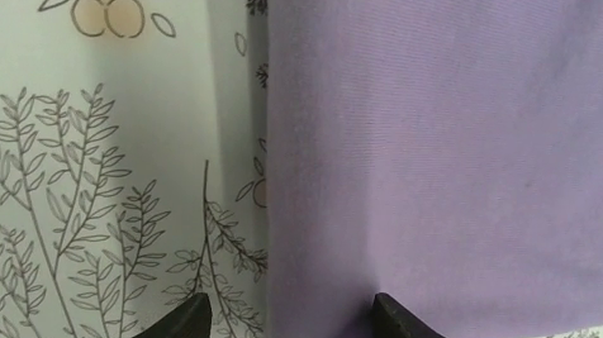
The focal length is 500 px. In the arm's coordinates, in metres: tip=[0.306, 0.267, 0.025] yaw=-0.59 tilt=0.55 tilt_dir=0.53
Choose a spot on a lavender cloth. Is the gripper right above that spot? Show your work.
Lavender cloth: pixel (484, 93)
Going straight down, the gripper lands at: (289, 304)
Gap right in the picture ≈ 0.058 m
Gap up in the picture ≈ 0.061 m
Picture right, in the arm's axes = (cos(yaw), sin(yaw)) = (cos(-0.59), sin(-0.59)) = (0.831, -0.556)
Picture up, in the arm's axes = (-sin(yaw), cos(yaw)) = (0.556, 0.831)
Move = gap right × picture right + gap up × picture up = 0.058 × (0.831, -0.556) + 0.061 × (0.556, 0.831) = (0.082, 0.018) m
Goal = tip + move = (0.306, 0.267) + (0.082, 0.018) = (0.388, 0.285) m
Length of the move = √(0.082² + 0.018²) = 0.084 m
Lined up (within 0.02 m)? 0.084 ≥ 0.02, so no
